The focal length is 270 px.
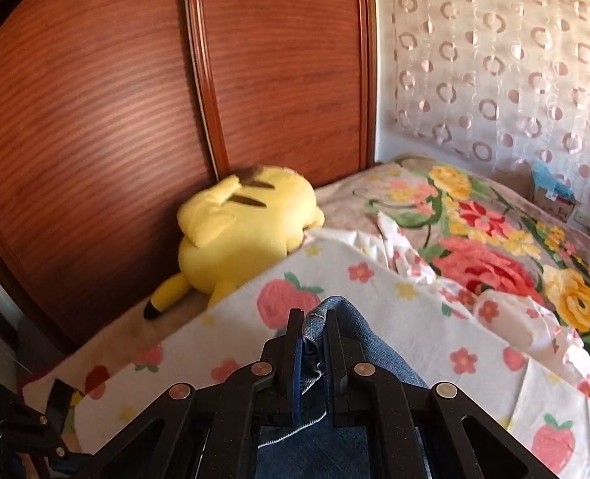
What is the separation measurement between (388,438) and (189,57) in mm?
787

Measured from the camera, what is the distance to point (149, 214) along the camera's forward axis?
0.675 meters

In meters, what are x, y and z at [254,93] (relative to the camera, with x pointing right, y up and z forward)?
(-0.126, 0.443, 0.720)

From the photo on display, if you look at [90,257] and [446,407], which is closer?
[446,407]

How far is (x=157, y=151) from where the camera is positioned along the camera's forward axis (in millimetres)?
622

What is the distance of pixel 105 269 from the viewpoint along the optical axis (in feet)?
2.048

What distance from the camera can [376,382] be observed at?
0.212 ft

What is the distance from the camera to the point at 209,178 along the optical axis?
2.504 feet

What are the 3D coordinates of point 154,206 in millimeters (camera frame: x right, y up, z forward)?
(-398, 94, 677)

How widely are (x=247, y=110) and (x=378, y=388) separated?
814 mm

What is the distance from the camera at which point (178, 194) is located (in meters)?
0.715

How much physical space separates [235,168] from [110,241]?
0.435 m

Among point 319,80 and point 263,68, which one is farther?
point 319,80

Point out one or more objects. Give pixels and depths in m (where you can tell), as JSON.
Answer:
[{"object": "yellow plush toy", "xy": [245, 228]}, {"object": "pants", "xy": [373, 348]}, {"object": "white strawberry-and-flower sheet", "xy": [400, 301]}, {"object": "wooden wardrobe", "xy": [142, 86], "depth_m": 0.508}, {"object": "floral blanket", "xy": [508, 237]}]

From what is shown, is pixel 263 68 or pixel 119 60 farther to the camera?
pixel 263 68

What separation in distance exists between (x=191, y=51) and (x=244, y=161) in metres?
0.387

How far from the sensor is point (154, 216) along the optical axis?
687 millimetres

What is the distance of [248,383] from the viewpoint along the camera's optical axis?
66mm
